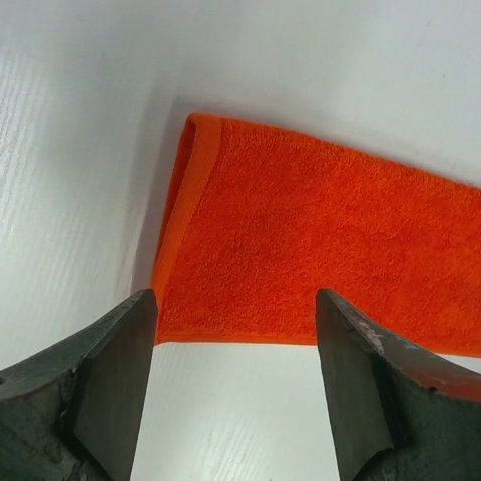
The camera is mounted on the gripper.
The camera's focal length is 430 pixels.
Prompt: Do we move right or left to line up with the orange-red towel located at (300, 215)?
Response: right

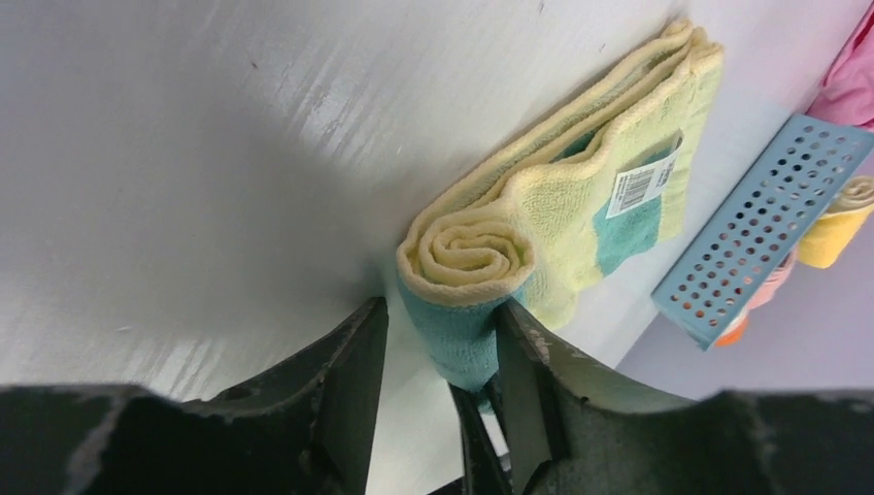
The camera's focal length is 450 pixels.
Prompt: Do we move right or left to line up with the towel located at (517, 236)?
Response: right

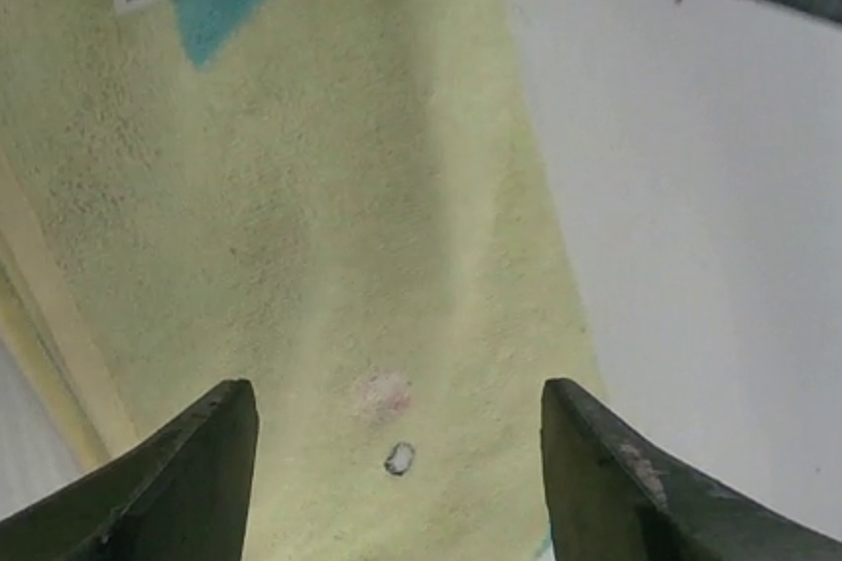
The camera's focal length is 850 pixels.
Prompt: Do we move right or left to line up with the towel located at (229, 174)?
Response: left

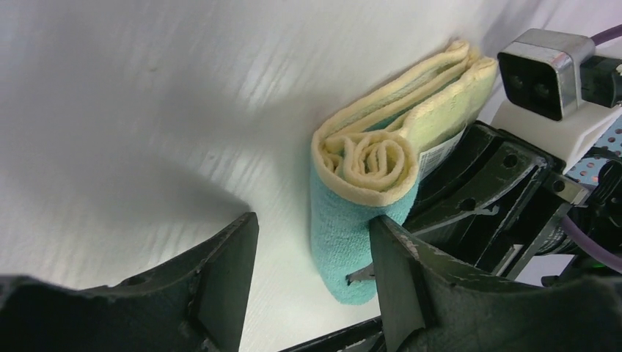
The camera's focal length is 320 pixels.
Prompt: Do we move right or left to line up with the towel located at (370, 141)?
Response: right

